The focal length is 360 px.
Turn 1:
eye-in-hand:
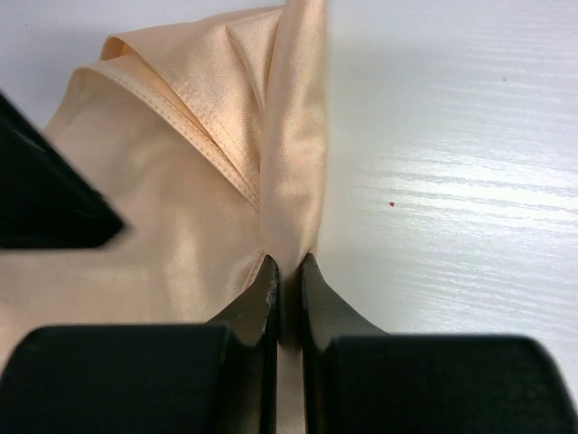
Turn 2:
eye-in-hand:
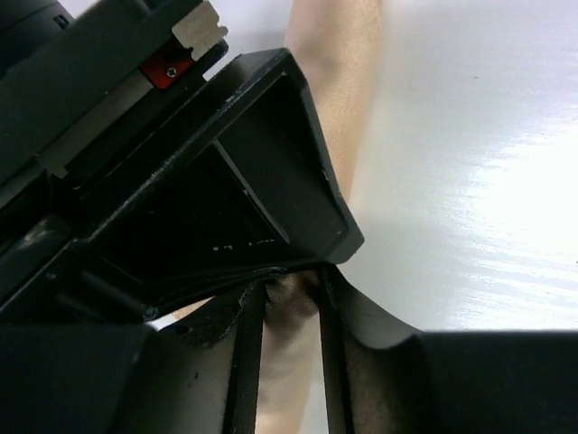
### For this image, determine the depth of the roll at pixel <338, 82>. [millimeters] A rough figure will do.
About 134 millimetres

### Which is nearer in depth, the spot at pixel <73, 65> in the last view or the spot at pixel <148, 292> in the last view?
The spot at pixel <73, 65> in the last view

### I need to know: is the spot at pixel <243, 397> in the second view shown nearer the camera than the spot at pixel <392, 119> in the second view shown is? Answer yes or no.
Yes

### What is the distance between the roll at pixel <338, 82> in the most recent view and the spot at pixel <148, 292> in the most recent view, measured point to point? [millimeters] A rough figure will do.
About 100 millimetres

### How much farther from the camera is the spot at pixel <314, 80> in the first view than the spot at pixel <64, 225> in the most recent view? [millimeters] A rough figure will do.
94 millimetres

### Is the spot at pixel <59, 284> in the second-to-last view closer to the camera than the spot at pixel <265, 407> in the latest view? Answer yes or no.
No

